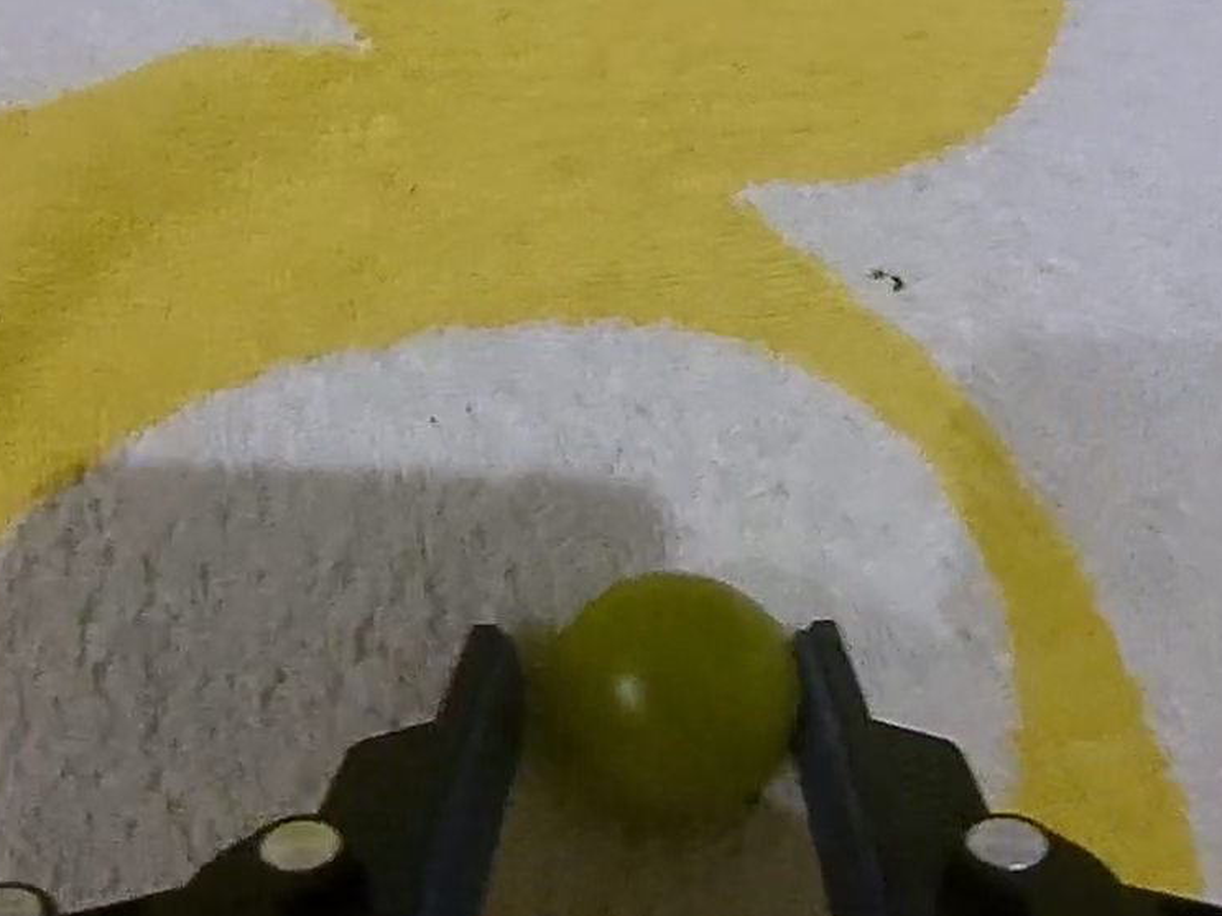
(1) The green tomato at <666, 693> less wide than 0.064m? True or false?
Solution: True
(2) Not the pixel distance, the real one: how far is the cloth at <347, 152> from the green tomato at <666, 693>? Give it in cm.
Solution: About 9.2cm
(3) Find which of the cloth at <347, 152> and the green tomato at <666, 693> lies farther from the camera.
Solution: The cloth
